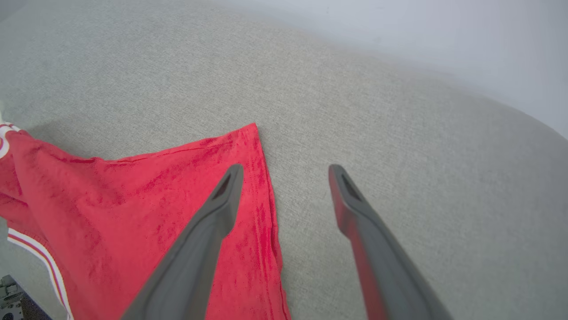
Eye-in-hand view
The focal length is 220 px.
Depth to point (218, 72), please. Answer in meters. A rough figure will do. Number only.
0.31
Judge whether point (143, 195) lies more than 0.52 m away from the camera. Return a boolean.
False
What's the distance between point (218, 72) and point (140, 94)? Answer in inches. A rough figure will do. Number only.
4
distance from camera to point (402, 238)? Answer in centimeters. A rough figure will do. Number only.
22
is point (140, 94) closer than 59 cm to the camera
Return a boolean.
True
